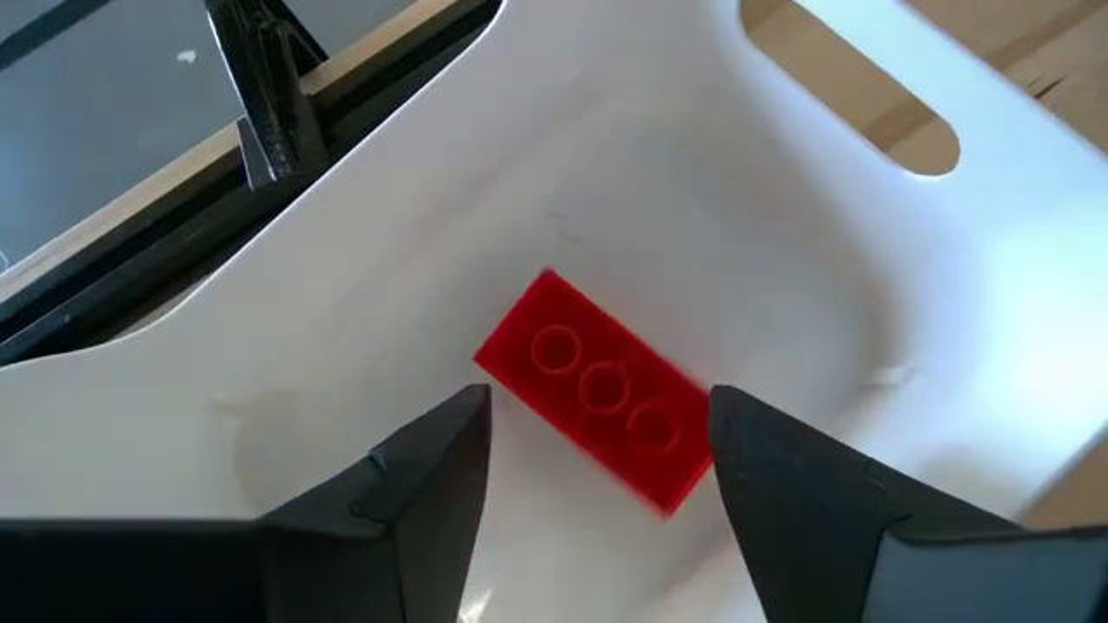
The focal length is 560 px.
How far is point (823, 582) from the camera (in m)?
0.070
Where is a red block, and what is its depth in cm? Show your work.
Pixel: (596, 390)
Edges: (509, 310), (706, 471)
Size in the image = sqrt((706 - 509)^2 + (471 - 310)^2) = 254 px
Physical size ≈ 6.4 cm
Depth = focal length * physical size / size in the image = 560 * 6.4 / 254 = 14.1 cm
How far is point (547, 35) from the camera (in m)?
0.147
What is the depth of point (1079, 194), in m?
0.093
